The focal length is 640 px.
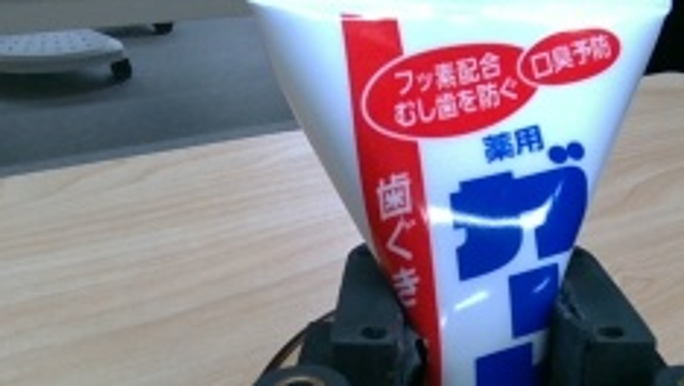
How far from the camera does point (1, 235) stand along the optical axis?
0.29 meters

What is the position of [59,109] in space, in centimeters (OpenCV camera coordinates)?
(-68.3, -19.8, 164.3)

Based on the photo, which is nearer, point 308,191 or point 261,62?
point 308,191

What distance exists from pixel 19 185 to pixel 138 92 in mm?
1487

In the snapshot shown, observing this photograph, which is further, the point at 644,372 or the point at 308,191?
the point at 308,191

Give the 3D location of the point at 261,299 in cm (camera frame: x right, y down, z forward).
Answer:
(-3.2, 4.4, 26.2)

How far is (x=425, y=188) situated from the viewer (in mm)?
82

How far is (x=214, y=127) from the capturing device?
1.60m

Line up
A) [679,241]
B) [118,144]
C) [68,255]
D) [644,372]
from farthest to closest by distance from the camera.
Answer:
1. [118,144]
2. [679,241]
3. [68,255]
4. [644,372]

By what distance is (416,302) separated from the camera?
3.28 inches

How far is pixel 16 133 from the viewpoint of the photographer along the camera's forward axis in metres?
1.55

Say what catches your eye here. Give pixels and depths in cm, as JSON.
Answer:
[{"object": "white toothpaste tube", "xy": [498, 168], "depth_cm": 8.1}]

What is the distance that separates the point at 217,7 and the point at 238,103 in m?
0.43

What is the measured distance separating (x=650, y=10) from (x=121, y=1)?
1.27 m

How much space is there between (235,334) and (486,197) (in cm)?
18.4

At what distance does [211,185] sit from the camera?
12.97 inches

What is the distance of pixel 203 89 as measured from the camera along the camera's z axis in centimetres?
176.9

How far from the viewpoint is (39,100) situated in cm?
167.5
